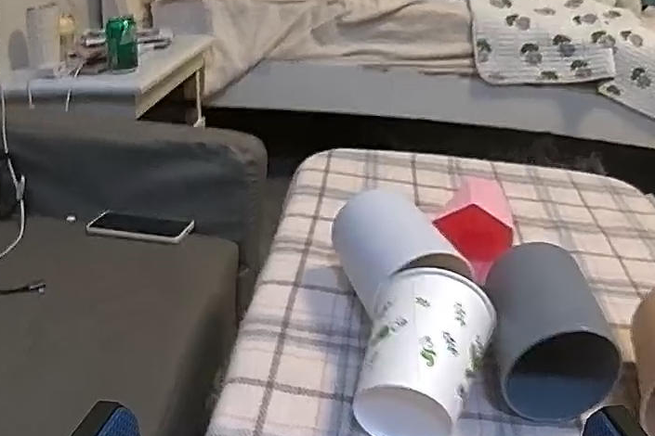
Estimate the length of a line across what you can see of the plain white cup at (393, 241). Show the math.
Real size ~ 6.6 cm
Edges: (341, 267), (431, 223)
Size in pixels = sqrt((431 - 341)**2 + (267 - 223)**2) = 100 px
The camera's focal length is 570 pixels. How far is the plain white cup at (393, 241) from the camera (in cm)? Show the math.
Distance = focal length * real size / size in pixels = 570 * 6.6 / 100 = 37.6 cm
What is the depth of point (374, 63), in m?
1.463
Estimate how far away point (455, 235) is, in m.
0.400
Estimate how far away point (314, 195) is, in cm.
53.7
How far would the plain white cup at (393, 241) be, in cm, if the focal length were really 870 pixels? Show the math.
Distance = focal length * real size / size in pixels = 870 * 6.6 / 100 = 57.4 cm
